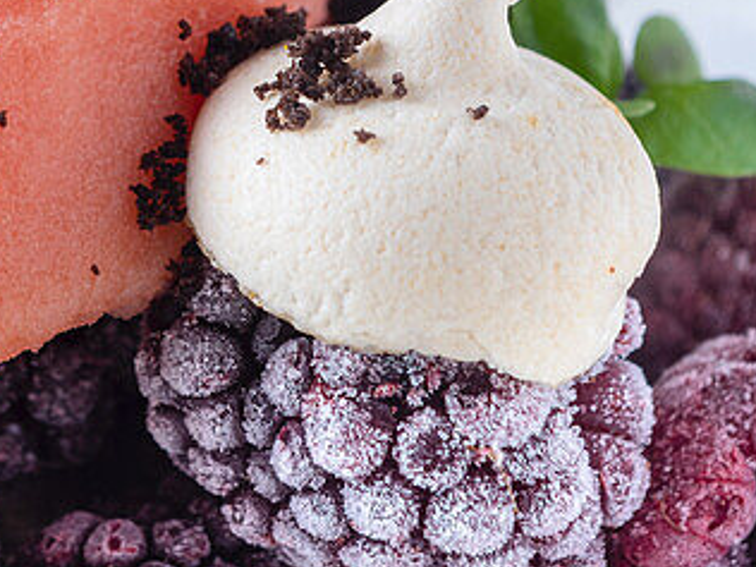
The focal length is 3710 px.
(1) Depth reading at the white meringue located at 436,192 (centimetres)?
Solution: I'd estimate 21.5 cm.
